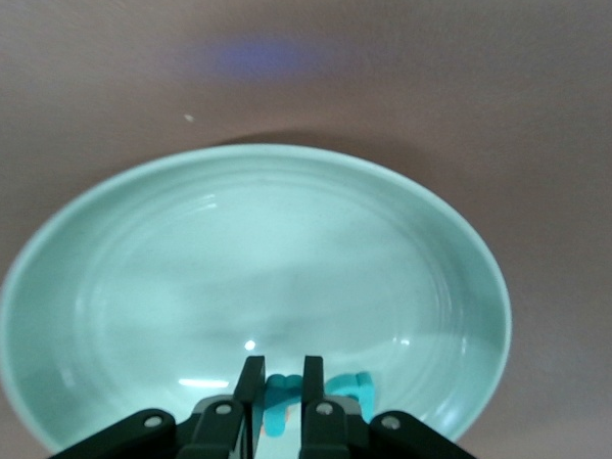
- Depth estimate for the green plate at <238, 256>, please.
a. 9.6 cm
b. 5.9 cm
c. 15.7 cm
d. 25.6 cm
- c
- Using depth, how far is the spot at <416, 371> from the green plate at <238, 256>?
a. 2.1 cm
b. 6.1 cm
c. 3.6 cm
d. 10.5 cm
- d
- Compared to the spot at <31, 75>, how much farther from the lens is the spot at <10, 218>?
a. 2.2 cm
b. 0.5 cm
c. 4.4 cm
d. 1.1 cm
- a
- The spot at <416, 371> or the spot at <362, 113>, farther from camera?
a. the spot at <362, 113>
b. the spot at <416, 371>
- b
